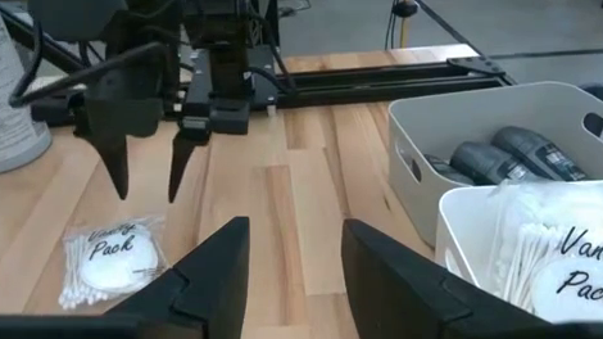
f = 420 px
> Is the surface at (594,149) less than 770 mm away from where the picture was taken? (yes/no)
Yes
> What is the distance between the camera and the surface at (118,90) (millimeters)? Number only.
277
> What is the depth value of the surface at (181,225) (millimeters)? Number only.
397
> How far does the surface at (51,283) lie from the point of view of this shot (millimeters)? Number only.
341
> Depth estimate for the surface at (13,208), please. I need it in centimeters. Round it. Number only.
42
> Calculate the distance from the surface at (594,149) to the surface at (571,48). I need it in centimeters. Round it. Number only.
308
